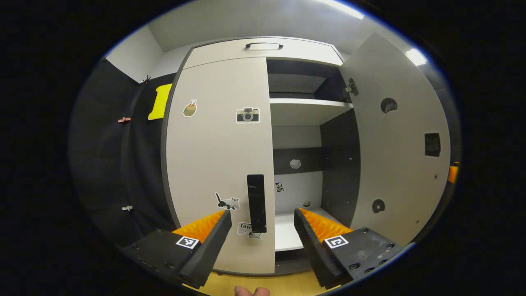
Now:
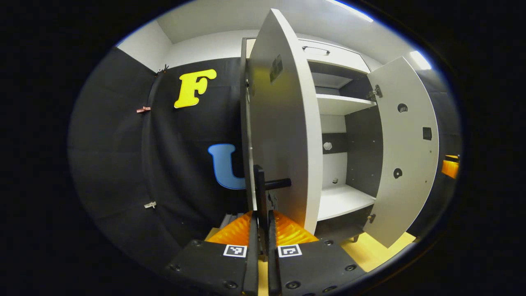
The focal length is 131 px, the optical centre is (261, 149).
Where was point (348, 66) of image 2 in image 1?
[312, 59]
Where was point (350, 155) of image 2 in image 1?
[325, 174]
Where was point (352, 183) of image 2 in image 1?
[327, 208]
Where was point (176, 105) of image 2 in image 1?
[149, 117]
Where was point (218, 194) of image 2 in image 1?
hidden
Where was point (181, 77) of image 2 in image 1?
[157, 89]
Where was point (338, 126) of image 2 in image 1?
[311, 139]
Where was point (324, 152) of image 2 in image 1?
[291, 169]
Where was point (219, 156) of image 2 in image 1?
hidden
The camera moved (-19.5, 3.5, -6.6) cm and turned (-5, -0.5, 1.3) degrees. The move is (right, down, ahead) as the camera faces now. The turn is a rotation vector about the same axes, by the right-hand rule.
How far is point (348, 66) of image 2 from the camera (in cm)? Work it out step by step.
Match in image 1: (312, 59)
Lens distortion: too large to triangulate
Depth by eye ~ 32.0 cm
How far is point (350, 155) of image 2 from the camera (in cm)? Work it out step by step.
Match in image 1: (325, 174)
Lens distortion: too large to triangulate
Depth by eye ~ 60.8 cm
